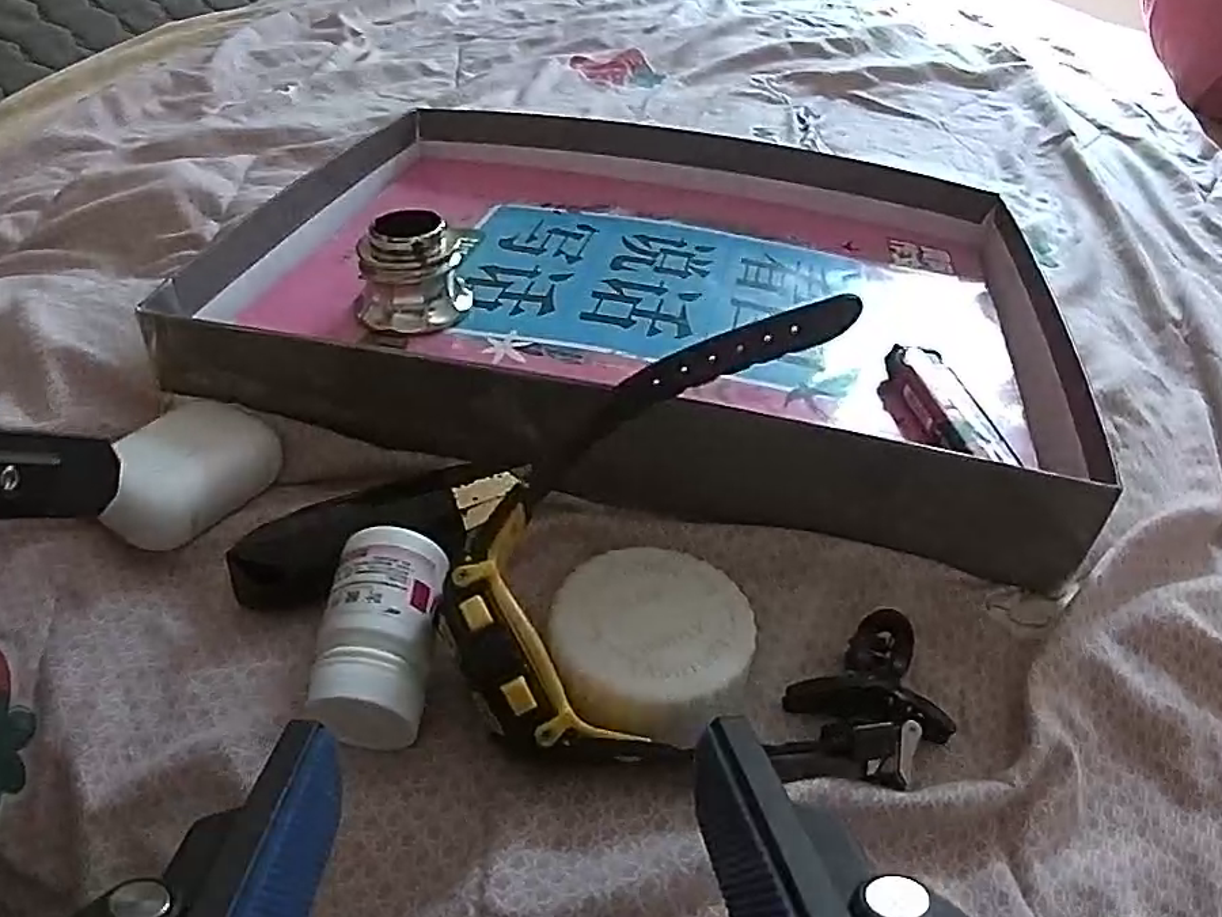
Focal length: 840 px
A person stands opposite the camera, facing it. Is 'reach right from the black clip' the right advice for getting the white round lid? -> Yes.
Suppose a light puff of air blows the white round lid slightly toward the camera's right. Do the white round lid and the black clip end up further apart or closer together? -> Closer together.
As a diptych made by cutting this image in two, which panel shows the part of the white earbud case at (193, 457), right or left? -> Left.
Sorting detections by x descending, would the white earbud case at (193, 457) come after or before an object sitting exactly at the image centre? -> After.
